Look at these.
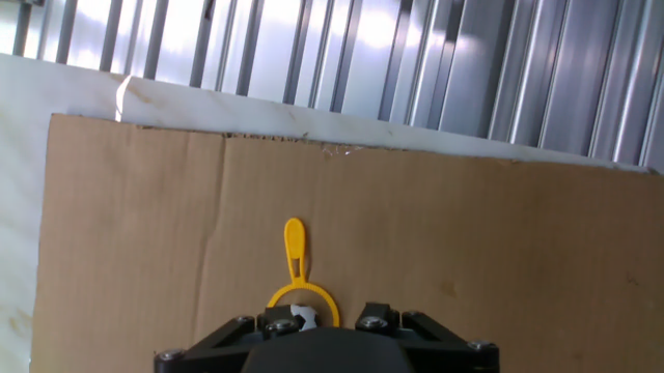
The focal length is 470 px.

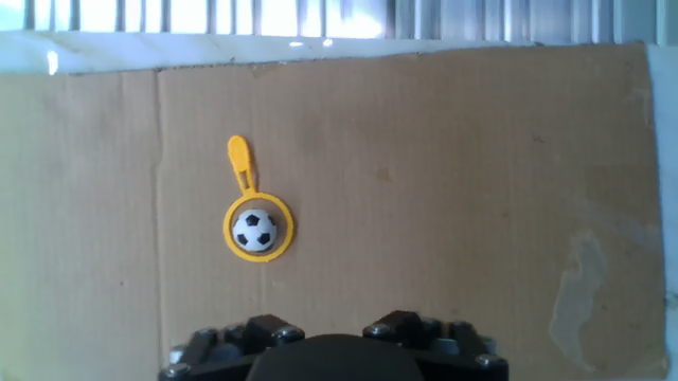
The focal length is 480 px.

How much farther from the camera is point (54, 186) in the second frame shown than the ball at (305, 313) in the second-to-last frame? 2.2 inches
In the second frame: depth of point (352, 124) 16.4 inches
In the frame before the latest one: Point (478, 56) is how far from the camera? 14.7 inches
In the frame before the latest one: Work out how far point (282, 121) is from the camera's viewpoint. 15.1 inches
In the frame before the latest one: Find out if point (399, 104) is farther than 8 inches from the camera Yes
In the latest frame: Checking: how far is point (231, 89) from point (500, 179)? 9.7 inches
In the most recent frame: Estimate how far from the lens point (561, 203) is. 16.5 inches
